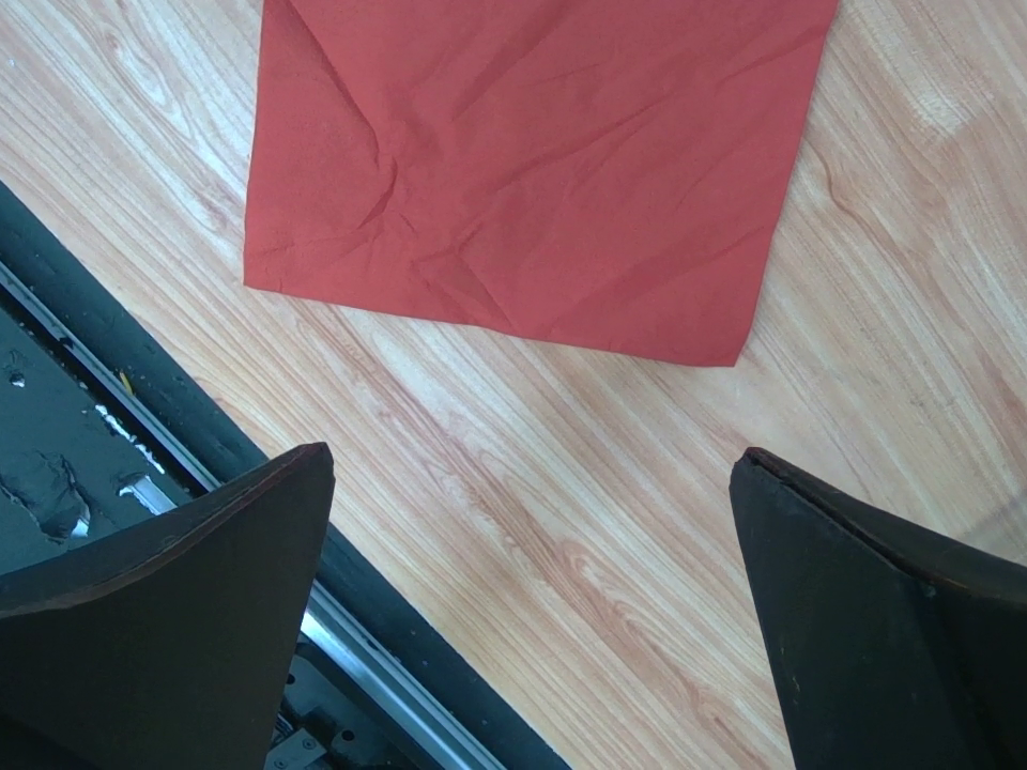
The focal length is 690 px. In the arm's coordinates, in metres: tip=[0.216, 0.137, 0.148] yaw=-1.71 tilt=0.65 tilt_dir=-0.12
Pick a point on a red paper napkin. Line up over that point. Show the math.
Red paper napkin: at (526, 151)
Going straight down, the gripper lands at: (537, 347)
Error right in the picture ≈ -0.003 m
Error up in the picture ≈ 0.075 m
Picture right, in the arm's axes = (cos(yaw), sin(yaw)) = (cos(-1.71), sin(-1.71)) = (-0.139, -0.990)
Picture up, in the arm's axes = (-sin(yaw), cos(yaw)) = (0.990, -0.139)
Move = error right · picture right + error up · picture up = -0.003 · (-0.139, -0.990) + 0.075 · (0.990, -0.139) = (0.075, -0.007) m
Goal = tip + move = (0.216, 0.137) + (0.075, -0.007) = (0.291, 0.130) m
Distance to move = √(0.075² + (-0.007)²) = 0.075 m
Lined up before the move (within 0.02 m)? 0.075 ≥ 0.02, so no
